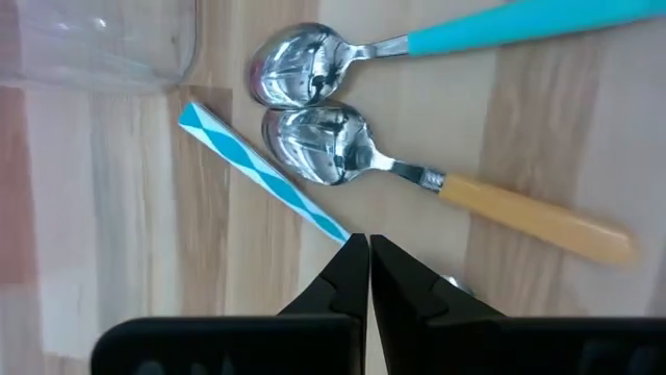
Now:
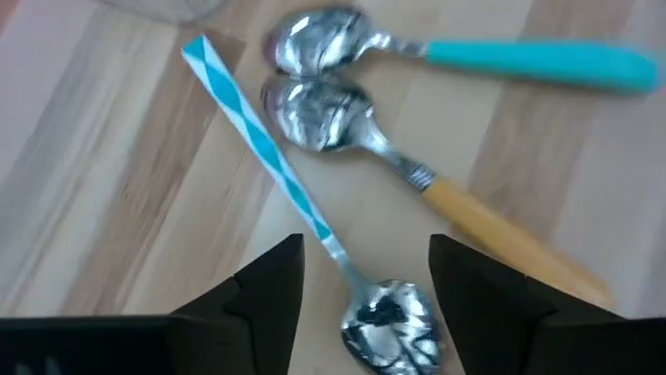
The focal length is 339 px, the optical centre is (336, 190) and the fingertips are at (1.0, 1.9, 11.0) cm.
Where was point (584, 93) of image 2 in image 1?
[588, 34]
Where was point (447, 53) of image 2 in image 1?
[429, 42]
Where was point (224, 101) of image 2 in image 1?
[233, 159]
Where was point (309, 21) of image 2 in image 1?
[283, 49]
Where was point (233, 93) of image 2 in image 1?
[239, 148]
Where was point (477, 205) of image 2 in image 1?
[488, 190]
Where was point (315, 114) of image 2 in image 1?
[317, 138]
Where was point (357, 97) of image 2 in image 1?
[349, 115]
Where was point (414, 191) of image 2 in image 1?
[431, 193]
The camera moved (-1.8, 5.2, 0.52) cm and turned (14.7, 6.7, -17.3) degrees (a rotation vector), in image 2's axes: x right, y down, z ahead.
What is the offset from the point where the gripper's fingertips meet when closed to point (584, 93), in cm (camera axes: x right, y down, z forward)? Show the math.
Same point in image 1: (588, 34)
Lens distortion: small
Corrected for the turn = (588, 34) rotated by (-14.7, -6.7, 17.3) degrees = (539, 201)
Shift in y = 201 - 93 = 108 px
Pixels from centre = 201 - 190 = 11 px
Depth = (focal length * move down - pixels from centre * move ahead) / shift = (339 * 5.2 - 11 * 0.52) / 108 = (1762.8 - 5.72) / 108 = 1757.08 / 108 = 16.3 cm
Right of the camera ~ 12.1 cm
Down from the camera ~ -4.7 cm
Offset = (right, down, depth) - fingertips = (12.1, -4.7, 16.3) - (1.0, 1.9, 11.0) = (11.1, -6.6, 5.3) cm
Between the fingers? no
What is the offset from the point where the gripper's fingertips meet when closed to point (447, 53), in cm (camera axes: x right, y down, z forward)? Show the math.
Same point in image 1: (429, 42)
Lens distortion: small
Corrected for the turn = (429, 42) rotated by (-14.7, -6.7, 17.3) degrees = (407, 163)
Shift in y = 163 - 53 = 110 px
Pixels from centre = 163 - 190 = -27 px
Depth = (focal length * move down - pixels from centre * move ahead) / shift = (339 * 5.2 - (-27) * 0.52) / 110 = (1762.8 - (-14.04)) / 110 = 1776.84 / 110 = 16.2 cm
Right of the camera = (x - centre x) * depth / focal length = (447 - 336) * 16.2 / 339 = 5.3 cm
Down from the camera = (y - centre y) * depth / focal length = (53 - 190) * 16.2 / 339 = -6.5 cm
Offset = (right, down, depth) - fingertips = (5.3, -6.5, 16.2) - (1.0, 1.9, 11.0) = (4.3, -8.4, 5.2) cm
Between the fingers? no
